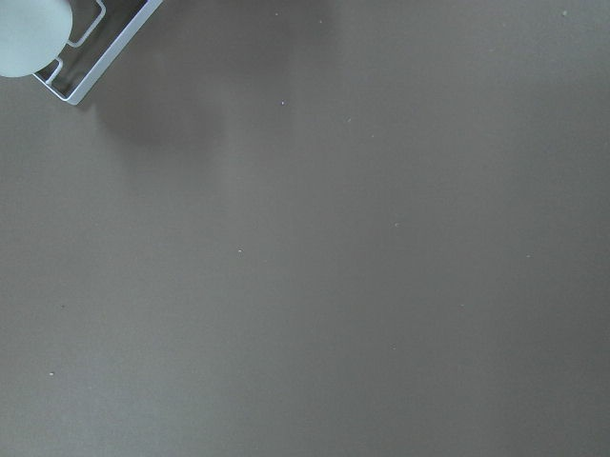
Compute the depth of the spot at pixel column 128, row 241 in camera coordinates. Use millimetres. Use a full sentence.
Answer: Seen from the camera, the spot at pixel column 128, row 241 lies at a depth of 392 mm.
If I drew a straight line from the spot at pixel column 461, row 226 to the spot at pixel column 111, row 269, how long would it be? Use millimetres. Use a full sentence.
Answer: The direct distance between the spot at pixel column 461, row 226 and the spot at pixel column 111, row 269 works out to 307 mm.
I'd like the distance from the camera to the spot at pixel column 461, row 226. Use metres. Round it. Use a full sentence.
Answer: The spot at pixel column 461, row 226 is at a depth of 0.37 m.
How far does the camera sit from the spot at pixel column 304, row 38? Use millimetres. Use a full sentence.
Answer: The distance from the camera to the spot at pixel column 304, row 38 is 381 mm.
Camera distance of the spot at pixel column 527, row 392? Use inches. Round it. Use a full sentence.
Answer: The spot at pixel column 527, row 392 sits 15 in from the camera.
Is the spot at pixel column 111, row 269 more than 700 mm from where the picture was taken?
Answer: no
